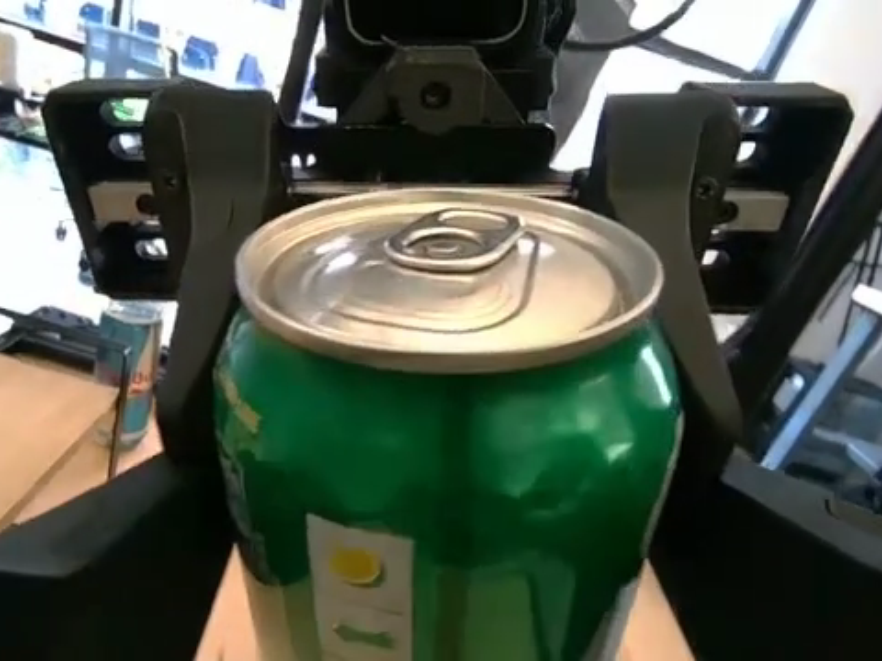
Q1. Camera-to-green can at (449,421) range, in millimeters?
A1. 65 mm.

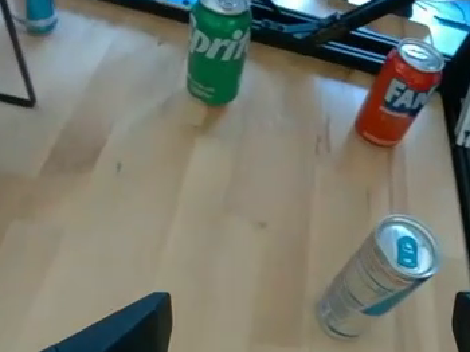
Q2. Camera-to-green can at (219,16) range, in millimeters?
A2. 438 mm.

